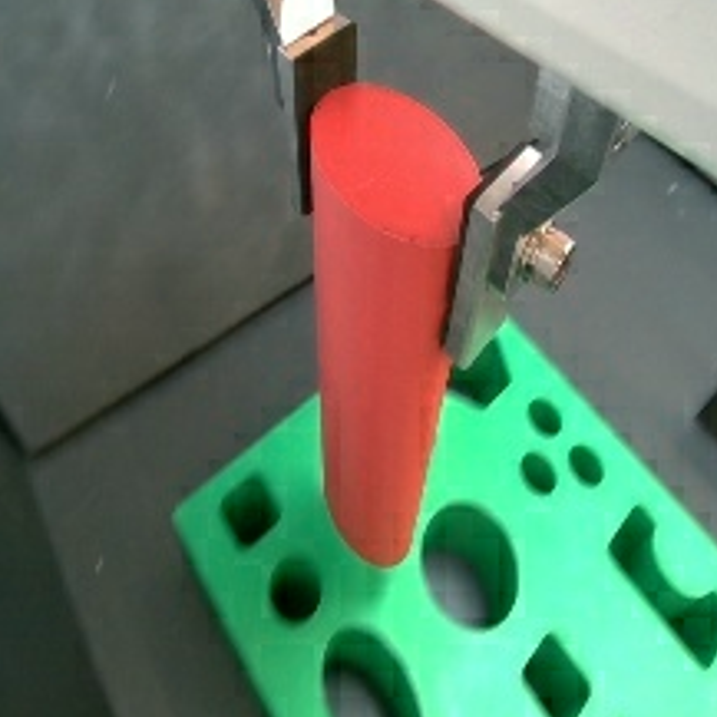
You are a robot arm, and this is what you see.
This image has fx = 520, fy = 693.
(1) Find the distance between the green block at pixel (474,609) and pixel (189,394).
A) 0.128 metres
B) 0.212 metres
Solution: B) 0.212 metres
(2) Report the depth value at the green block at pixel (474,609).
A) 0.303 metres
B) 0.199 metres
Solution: A) 0.303 metres
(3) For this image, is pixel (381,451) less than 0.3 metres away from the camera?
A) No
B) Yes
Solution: B) Yes
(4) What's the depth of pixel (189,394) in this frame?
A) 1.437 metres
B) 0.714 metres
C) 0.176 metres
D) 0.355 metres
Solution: D) 0.355 metres
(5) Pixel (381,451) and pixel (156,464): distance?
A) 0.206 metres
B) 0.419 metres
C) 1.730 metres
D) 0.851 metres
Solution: A) 0.206 metres
